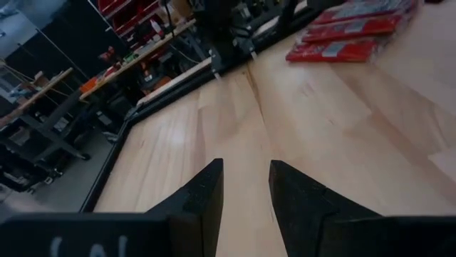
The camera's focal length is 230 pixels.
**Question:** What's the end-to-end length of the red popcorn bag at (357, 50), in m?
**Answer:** 0.161

